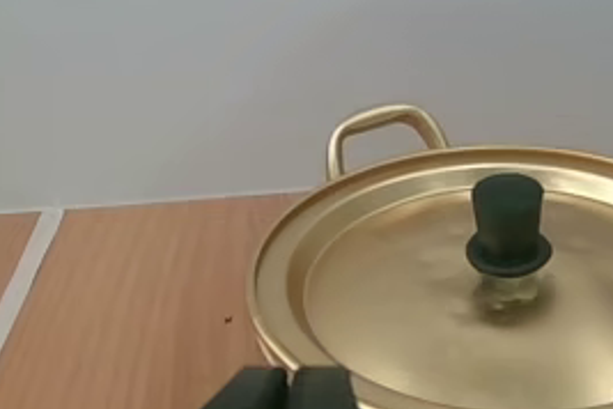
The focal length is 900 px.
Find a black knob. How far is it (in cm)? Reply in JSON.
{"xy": [506, 244], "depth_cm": 28.2}
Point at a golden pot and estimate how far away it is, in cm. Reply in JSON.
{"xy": [552, 322], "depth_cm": 26.3}
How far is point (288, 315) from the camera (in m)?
0.27
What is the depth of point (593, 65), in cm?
48.1
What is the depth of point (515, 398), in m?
0.24
